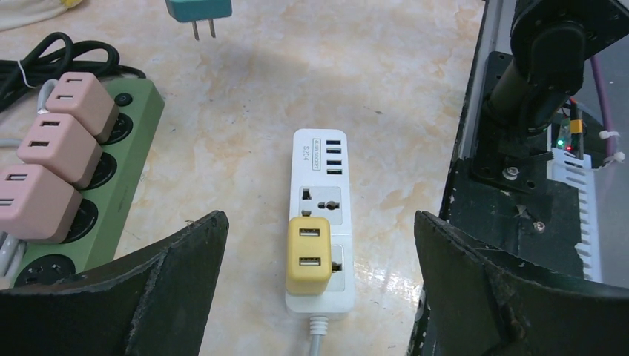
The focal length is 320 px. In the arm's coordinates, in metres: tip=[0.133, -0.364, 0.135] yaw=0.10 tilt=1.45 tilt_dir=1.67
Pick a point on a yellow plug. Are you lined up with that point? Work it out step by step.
Yellow plug: at (308, 261)
Going straight down, the gripper lands at: (318, 254)
Error right in the image ≈ -0.005 m
Error up in the image ≈ -0.003 m
Image right, in the arm's axes = (cos(yaw), sin(yaw)) = (cos(0.10), sin(0.10)) = (0.995, 0.100)
Image up, in the arm's axes = (-sin(yaw), cos(yaw)) = (-0.100, 0.995)
Move = error right · image right + error up · image up = -0.005 · (0.995, 0.100) + (-0.003) · (-0.100, 0.995) = (-0.005, -0.003) m
New position = tip + move = (0.133, -0.364) + (-0.005, -0.003) = (0.128, -0.367) m
Distance to move = √((-0.005)² + (-0.003)²) = 0.006 m
Lined up (within 0.02 m)? 0.006 < 0.02, so yes
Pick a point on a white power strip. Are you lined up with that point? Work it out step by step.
White power strip: at (320, 174)
Going straight down, the gripper lands at: (318, 254)
Error right in the image ≈ 0.002 m
Error up in the image ≈ 0.084 m
Image right, in the arm's axes = (cos(yaw), sin(yaw)) = (cos(0.10), sin(0.10)) = (0.995, 0.100)
Image up, in the arm's axes = (-sin(yaw), cos(yaw)) = (-0.100, 0.995)
Move = error right · image right + error up · image up = 0.002 · (0.995, 0.100) + 0.084 · (-0.100, 0.995) = (-0.006, 0.084) m
New position = tip + move = (0.133, -0.364) + (-0.006, 0.084) = (0.127, -0.280) m
Distance to move = √((-0.006)² + 0.084²) = 0.084 m
Lined up (within 0.02 m)? 0.084 ≥ 0.02, so no
